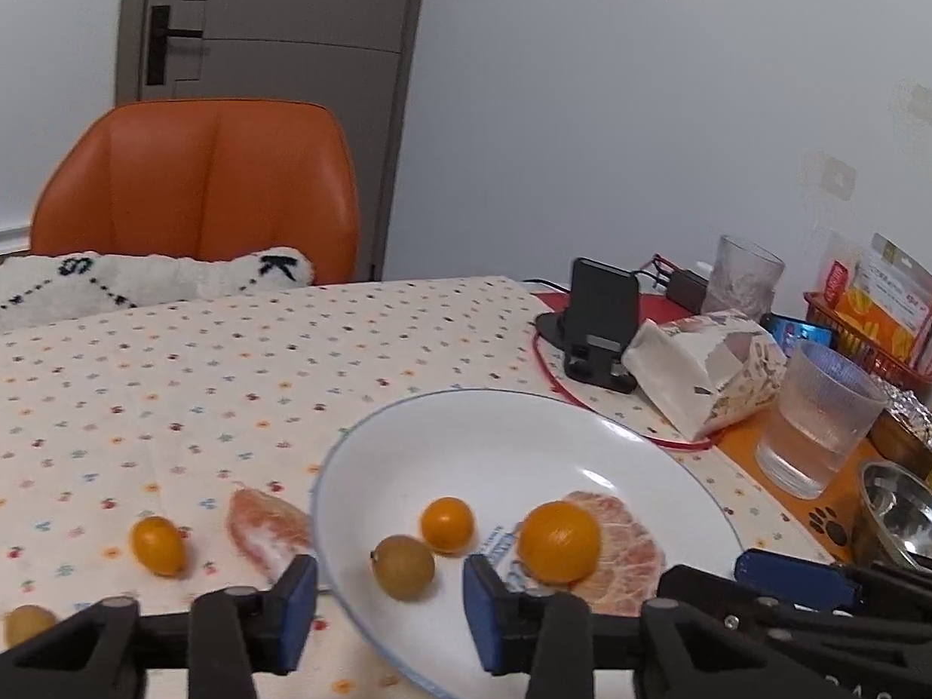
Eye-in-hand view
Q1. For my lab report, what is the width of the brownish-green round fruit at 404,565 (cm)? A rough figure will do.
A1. Roughly 3 centimeters.

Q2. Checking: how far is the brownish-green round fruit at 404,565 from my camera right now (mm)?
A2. Roughly 223 millimeters.

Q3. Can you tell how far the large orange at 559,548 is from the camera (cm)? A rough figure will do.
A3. Roughly 23 centimeters.

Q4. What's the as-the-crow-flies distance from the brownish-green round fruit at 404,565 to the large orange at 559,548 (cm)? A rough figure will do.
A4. Roughly 7 centimeters.

